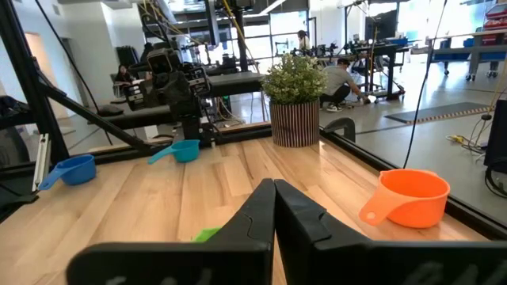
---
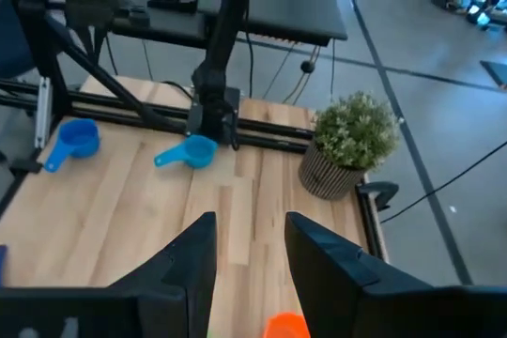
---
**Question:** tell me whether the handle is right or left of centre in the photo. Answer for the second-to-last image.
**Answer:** right

